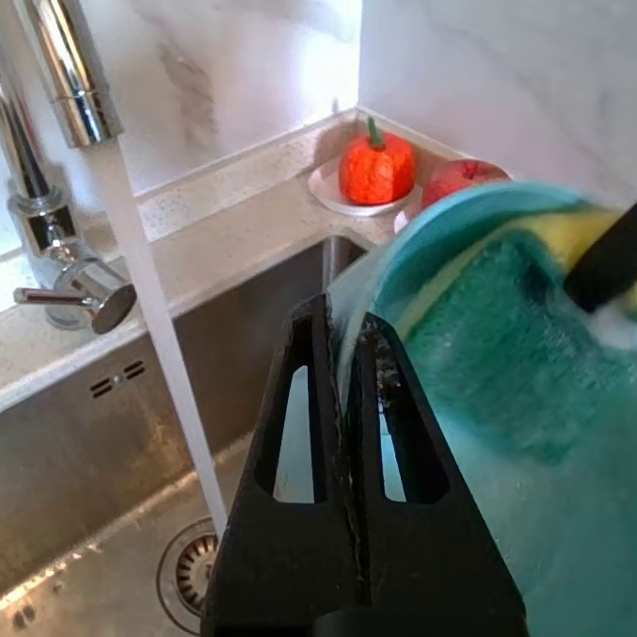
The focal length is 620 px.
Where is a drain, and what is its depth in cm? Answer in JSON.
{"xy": [186, 561], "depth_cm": 59.8}
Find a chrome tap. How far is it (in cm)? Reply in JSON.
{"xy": [87, 293], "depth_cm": 43.3}
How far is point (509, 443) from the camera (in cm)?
17.5
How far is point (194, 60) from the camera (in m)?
0.525
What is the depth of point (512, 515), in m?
0.172
